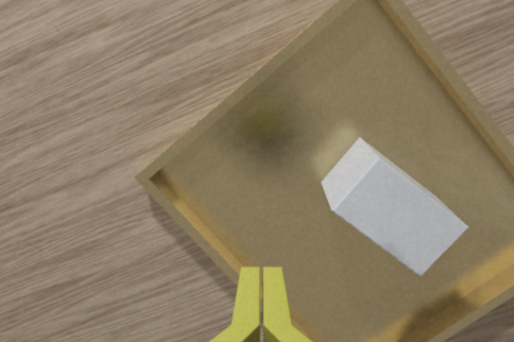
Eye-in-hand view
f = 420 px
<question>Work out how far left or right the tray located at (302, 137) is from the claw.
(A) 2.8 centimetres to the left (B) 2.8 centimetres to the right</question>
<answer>B</answer>
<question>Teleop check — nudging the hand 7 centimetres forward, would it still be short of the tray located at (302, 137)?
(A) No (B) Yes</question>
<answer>B</answer>
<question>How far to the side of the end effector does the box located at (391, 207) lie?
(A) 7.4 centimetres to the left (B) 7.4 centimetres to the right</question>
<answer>B</answer>
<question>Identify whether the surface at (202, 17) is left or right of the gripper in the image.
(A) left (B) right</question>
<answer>A</answer>
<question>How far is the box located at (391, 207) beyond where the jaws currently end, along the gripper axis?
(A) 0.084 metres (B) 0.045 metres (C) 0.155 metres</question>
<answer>A</answer>
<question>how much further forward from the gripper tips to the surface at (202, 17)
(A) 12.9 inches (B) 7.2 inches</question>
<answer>B</answer>
